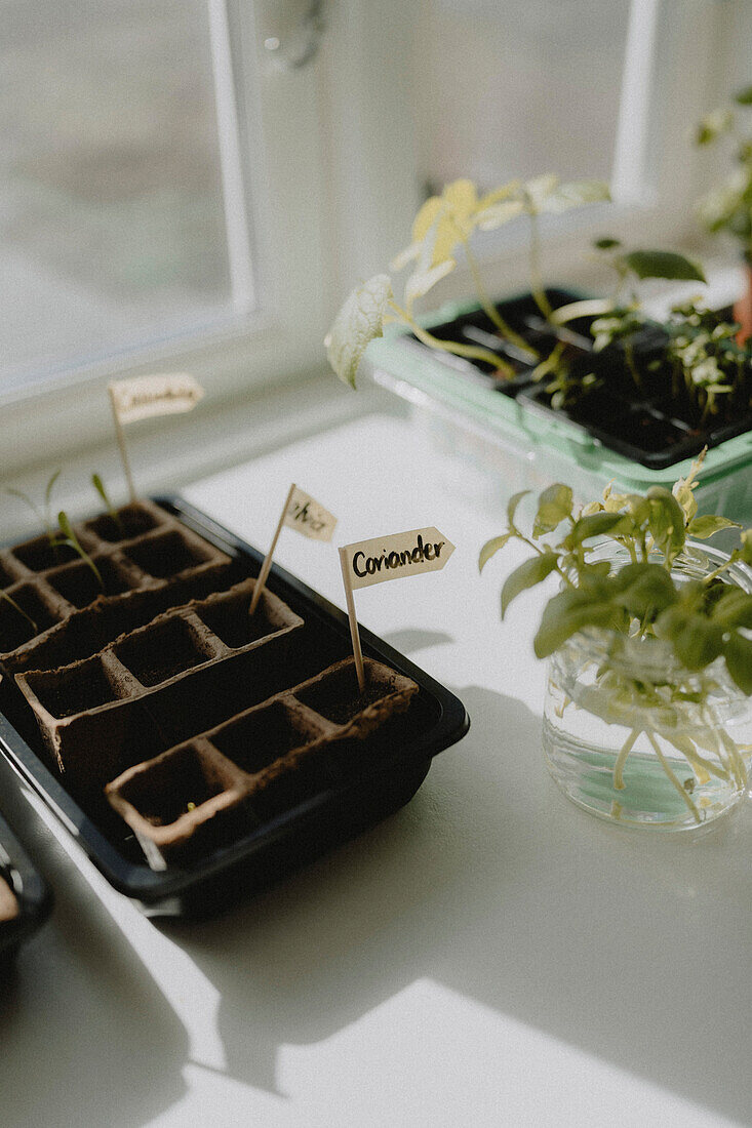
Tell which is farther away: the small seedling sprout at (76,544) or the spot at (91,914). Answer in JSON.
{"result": "small seedling sprout at (76,544)"}
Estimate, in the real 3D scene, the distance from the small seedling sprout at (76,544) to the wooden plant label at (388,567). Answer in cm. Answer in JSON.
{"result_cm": 16.6}
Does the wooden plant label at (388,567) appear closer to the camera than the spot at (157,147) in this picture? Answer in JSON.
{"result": true}
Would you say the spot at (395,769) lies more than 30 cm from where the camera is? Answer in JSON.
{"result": true}
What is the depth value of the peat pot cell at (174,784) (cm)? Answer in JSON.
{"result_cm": 57.1}
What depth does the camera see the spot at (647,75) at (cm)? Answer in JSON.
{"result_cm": 96.9}
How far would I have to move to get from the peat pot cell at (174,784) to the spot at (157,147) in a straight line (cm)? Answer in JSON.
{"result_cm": 39.5}
